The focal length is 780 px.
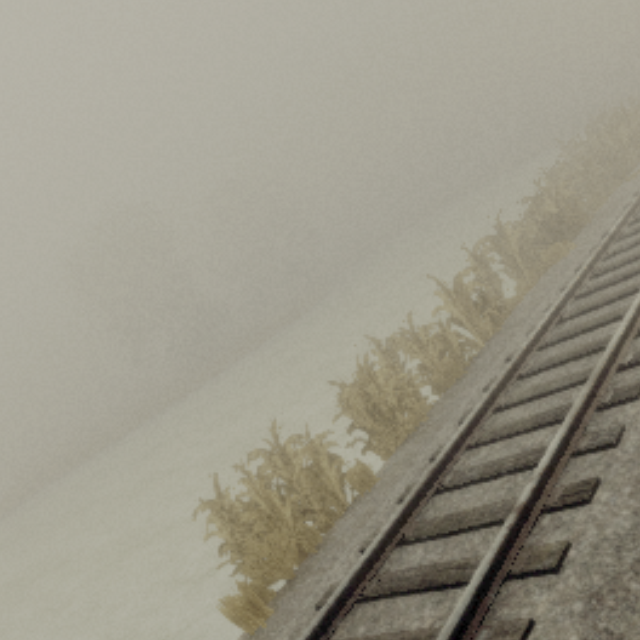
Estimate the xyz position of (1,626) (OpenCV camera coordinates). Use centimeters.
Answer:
(-805, 772, 1764)

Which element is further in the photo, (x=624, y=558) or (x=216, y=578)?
(x=216, y=578)

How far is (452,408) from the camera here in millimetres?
12188

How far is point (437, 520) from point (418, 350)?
23.4ft

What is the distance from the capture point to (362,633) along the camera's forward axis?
21.6 ft

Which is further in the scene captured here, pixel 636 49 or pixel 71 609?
pixel 636 49

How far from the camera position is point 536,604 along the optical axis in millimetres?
5755

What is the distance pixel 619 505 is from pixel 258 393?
25463 millimetres

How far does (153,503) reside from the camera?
2226cm

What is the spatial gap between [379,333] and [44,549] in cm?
1404

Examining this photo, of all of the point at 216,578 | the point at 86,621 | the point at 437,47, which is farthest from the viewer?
the point at 437,47

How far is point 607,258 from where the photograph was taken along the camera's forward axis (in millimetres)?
15211

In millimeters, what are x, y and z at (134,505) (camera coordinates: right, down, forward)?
(-5940, 5939, 23615)

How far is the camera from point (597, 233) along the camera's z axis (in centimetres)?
1835

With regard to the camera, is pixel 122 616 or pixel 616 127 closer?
pixel 122 616

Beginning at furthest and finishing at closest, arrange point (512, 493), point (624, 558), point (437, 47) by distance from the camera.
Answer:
point (437, 47)
point (512, 493)
point (624, 558)
